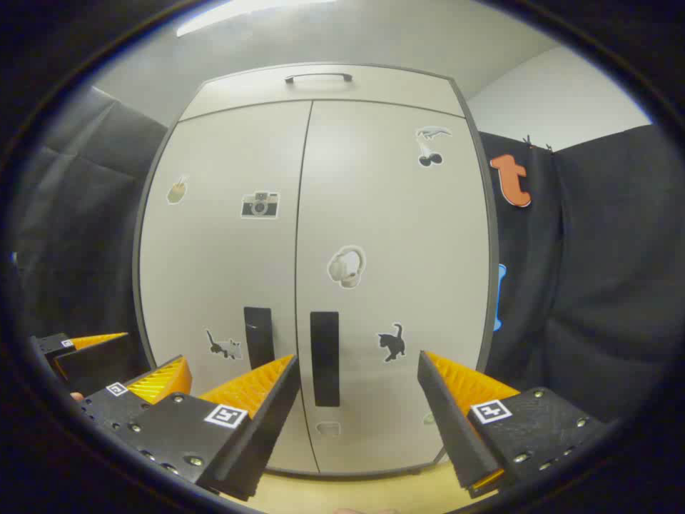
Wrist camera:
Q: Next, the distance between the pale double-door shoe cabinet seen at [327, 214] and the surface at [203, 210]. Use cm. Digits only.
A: 13
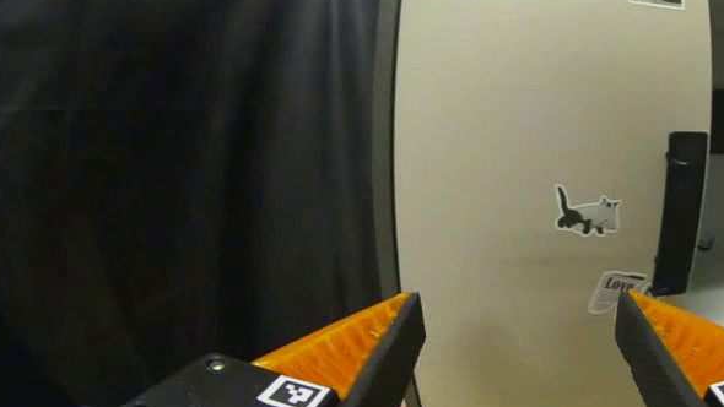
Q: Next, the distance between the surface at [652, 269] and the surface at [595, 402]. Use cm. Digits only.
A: 20
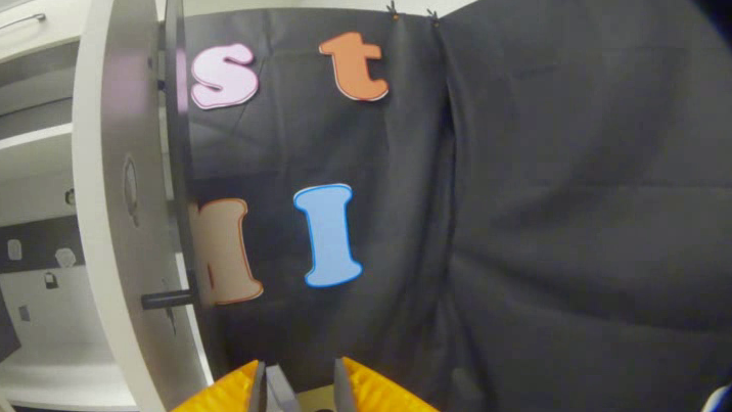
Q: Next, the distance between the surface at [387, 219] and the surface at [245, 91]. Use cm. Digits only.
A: 35
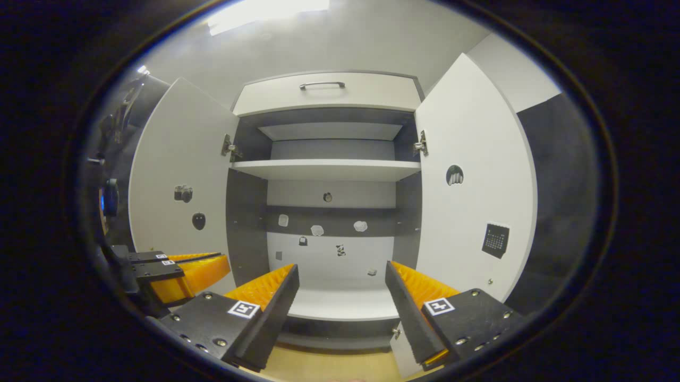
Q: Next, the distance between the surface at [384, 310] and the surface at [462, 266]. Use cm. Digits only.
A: 36
